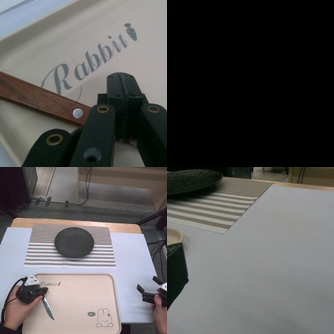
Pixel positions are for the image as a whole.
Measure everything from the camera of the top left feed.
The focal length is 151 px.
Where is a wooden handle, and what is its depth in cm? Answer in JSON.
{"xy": [34, 97], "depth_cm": 9.7}
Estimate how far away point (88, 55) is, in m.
0.12
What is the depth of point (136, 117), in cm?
8.0
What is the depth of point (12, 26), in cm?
12.6
